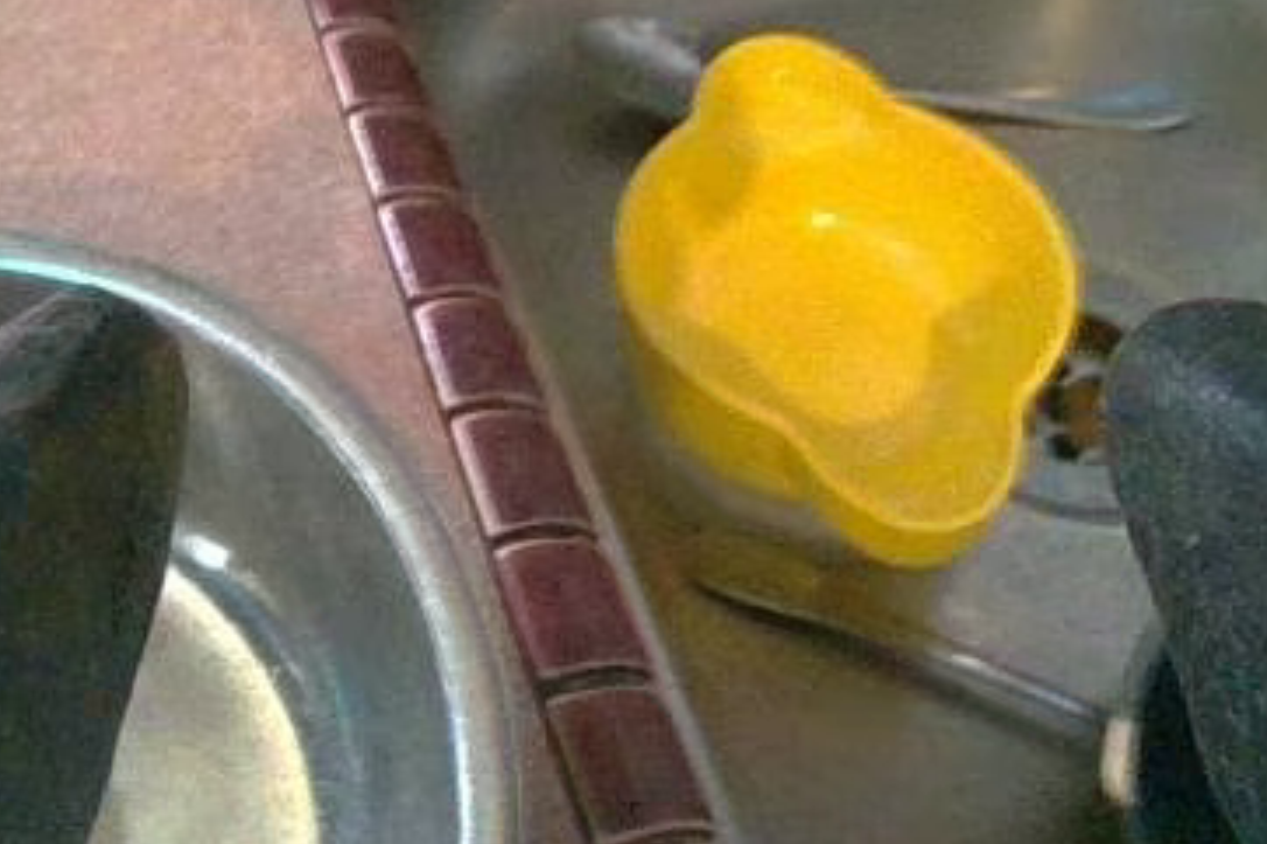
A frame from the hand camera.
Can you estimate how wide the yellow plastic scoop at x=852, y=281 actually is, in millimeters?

I'd estimate 105 millimeters.

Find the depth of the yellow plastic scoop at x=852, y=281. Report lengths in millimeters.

Approximately 367 millimeters.

